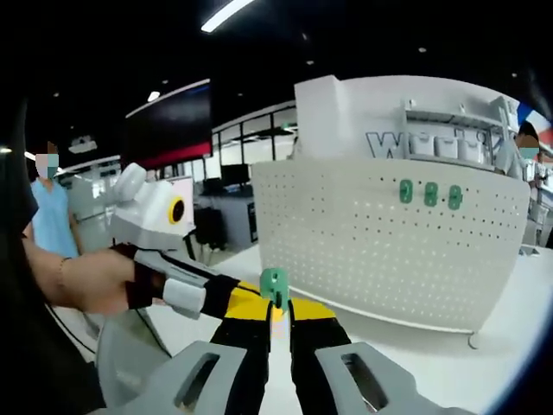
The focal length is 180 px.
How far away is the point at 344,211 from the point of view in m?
0.370

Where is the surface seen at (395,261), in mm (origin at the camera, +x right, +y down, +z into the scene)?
(239, 98, 316)

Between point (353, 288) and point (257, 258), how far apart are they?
0.437 metres

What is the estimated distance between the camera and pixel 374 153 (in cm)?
236.6

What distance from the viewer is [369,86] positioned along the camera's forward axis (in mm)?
2053

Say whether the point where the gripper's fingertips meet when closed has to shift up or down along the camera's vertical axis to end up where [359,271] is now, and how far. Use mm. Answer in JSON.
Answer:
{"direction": "down", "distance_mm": 73}

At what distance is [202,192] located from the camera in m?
2.953

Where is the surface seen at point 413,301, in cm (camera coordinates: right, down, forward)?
(30.1, 19.6, 29.6)

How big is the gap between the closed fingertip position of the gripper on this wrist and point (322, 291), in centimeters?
37.7

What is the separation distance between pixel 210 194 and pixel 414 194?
2.933 metres

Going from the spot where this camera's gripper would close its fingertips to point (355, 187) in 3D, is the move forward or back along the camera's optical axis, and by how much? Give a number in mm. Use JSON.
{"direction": "forward", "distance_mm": 213}

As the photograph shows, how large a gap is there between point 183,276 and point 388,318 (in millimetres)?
460

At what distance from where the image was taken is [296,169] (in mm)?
418

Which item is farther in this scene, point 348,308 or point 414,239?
point 348,308

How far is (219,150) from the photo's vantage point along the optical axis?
506.5 centimetres

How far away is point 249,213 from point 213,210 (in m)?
0.635

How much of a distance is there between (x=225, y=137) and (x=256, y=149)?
1272 mm

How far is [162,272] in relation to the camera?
109mm

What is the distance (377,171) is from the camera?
12.01 inches

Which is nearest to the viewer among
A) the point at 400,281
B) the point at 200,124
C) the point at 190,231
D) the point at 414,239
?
the point at 414,239

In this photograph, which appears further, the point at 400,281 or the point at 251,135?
the point at 251,135

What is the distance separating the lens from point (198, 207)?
2.944 metres

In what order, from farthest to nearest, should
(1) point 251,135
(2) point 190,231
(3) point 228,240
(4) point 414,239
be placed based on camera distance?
(1) point 251,135 > (3) point 228,240 > (2) point 190,231 > (4) point 414,239

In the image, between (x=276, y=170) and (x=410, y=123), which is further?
(x=410, y=123)

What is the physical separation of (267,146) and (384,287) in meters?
4.173

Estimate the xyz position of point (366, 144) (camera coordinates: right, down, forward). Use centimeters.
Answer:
(131.4, -104.8, 240.3)

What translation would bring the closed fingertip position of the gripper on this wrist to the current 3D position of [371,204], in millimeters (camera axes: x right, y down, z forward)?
(168, -75, 201)
